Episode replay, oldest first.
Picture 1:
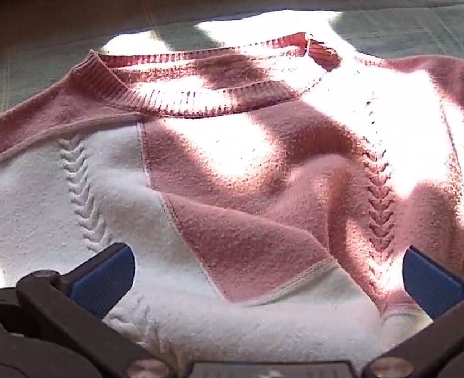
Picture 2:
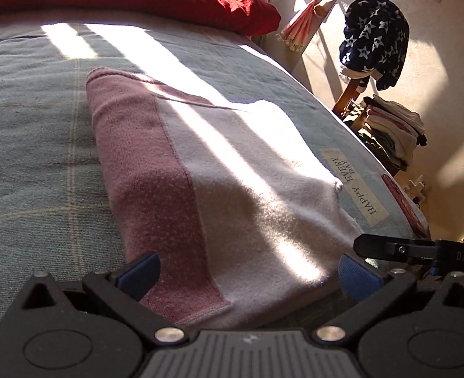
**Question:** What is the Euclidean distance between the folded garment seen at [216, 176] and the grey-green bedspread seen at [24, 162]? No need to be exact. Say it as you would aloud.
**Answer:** Eighteen centimetres.

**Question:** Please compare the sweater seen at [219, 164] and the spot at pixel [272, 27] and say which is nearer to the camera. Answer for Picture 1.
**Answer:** The sweater seen at [219, 164].

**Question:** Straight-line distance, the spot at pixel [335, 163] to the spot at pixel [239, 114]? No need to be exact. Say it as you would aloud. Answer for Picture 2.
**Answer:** Twenty-one centimetres.

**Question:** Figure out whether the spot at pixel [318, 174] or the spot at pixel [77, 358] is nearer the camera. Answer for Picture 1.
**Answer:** The spot at pixel [77, 358].

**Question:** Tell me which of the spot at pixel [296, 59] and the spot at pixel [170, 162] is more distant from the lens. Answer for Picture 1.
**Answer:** The spot at pixel [296, 59].

